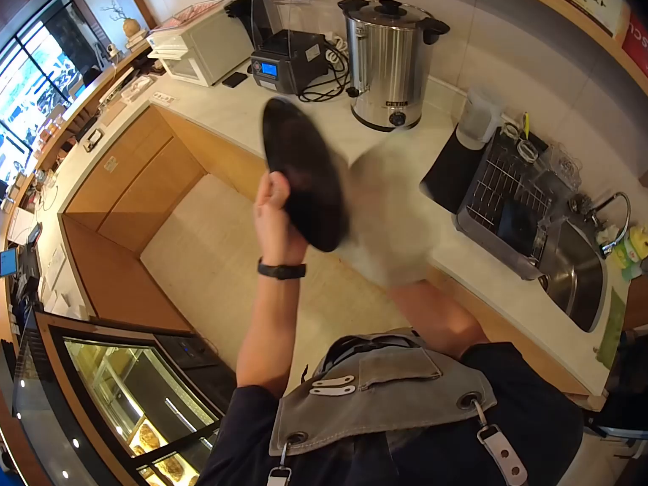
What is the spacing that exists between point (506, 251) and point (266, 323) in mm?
624

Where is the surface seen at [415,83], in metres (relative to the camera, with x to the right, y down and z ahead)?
(0.291, -0.491, 0.658)

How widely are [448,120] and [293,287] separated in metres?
0.87

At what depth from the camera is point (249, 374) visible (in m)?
0.36

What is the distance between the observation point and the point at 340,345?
0.53 m

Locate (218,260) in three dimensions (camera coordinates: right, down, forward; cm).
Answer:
(-71.0, 11.8, 164.9)

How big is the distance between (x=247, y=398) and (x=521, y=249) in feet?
2.47

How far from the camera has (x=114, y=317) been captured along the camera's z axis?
1090 millimetres

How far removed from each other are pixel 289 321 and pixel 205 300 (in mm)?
1444

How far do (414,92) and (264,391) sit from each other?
0.88 m

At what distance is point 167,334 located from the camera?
1.15 meters

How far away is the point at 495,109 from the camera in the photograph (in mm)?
566

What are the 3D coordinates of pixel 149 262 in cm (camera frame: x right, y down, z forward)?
(-138.6, 16.0, 172.5)

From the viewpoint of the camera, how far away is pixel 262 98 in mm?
918

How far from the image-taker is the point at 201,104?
1001 mm

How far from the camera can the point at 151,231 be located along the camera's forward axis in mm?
1755

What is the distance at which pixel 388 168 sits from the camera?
30.1 centimetres
